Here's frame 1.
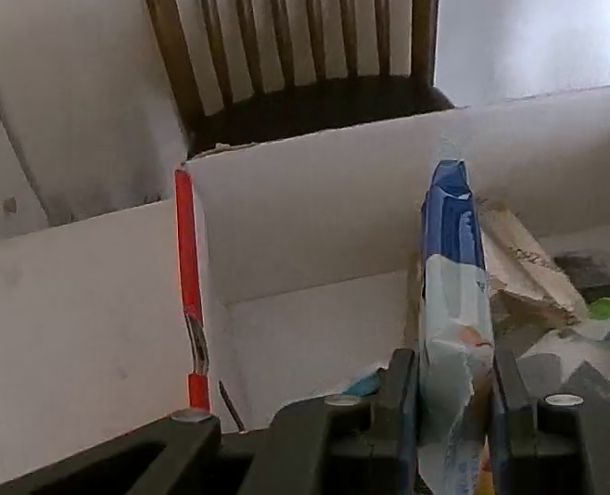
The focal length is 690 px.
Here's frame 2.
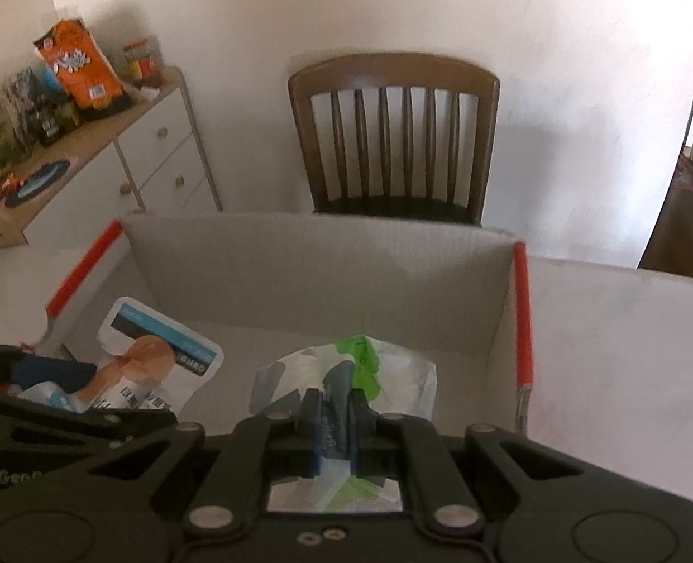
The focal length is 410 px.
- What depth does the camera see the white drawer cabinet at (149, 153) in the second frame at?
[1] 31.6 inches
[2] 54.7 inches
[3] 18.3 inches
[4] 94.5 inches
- [1]
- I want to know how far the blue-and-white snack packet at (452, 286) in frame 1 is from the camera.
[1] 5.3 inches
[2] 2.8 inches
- [1]
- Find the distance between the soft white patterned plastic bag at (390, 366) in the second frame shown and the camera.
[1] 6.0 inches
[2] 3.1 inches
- [1]
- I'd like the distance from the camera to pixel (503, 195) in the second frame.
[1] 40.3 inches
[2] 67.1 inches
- [1]
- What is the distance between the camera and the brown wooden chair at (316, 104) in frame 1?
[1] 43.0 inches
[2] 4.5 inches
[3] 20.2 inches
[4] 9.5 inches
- [1]
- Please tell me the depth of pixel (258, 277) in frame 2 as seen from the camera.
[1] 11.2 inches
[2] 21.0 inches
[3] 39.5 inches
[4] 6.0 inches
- [1]
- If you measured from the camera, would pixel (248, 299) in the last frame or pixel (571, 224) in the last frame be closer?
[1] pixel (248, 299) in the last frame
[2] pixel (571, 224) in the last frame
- [1]
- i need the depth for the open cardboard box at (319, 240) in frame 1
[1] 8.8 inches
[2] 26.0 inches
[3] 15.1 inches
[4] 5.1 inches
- [3]
